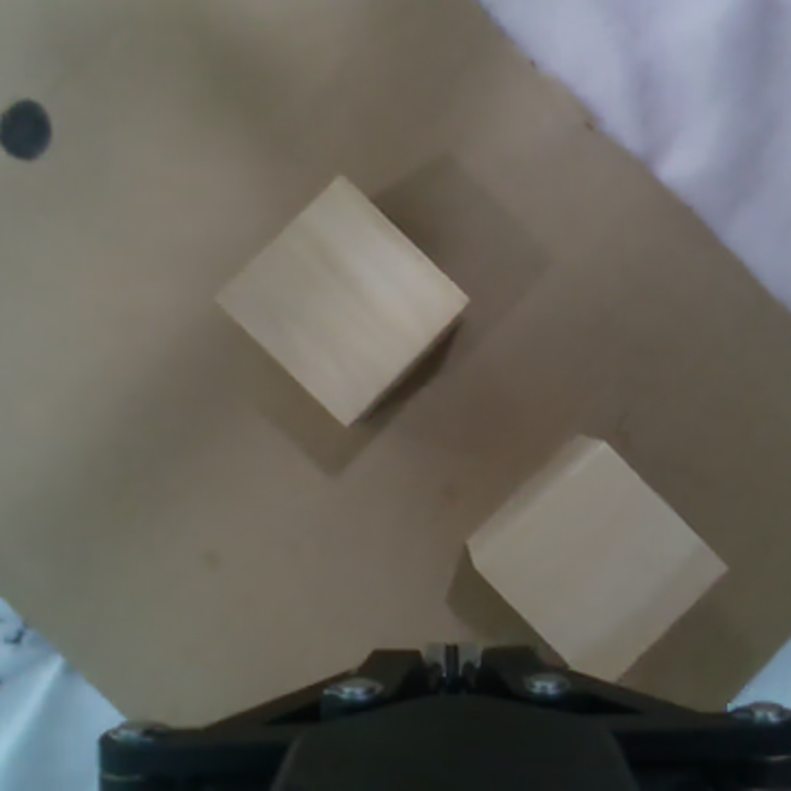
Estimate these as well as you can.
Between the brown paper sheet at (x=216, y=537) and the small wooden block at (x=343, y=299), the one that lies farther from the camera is the brown paper sheet.
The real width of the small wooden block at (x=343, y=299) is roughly 60 mm.
